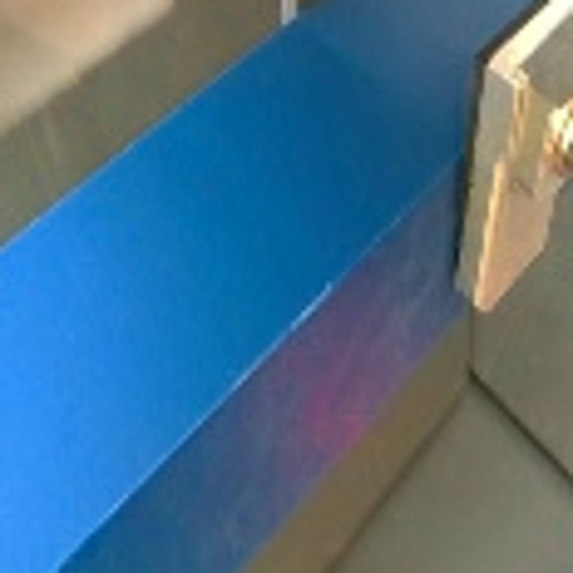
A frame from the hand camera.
[request] From where this photo was taken, how far away is the point at (565,264)?
A. 217mm
B. 383mm
[reply] B
[request] In this picture, how far from the camera is the point at (397,37)?
A. 100mm
B. 225mm
C. 150mm
D. 338mm
[reply] C
[request] The point at (7,51): more than 300mm from the lens or not?
A. Yes
B. No
[reply] A
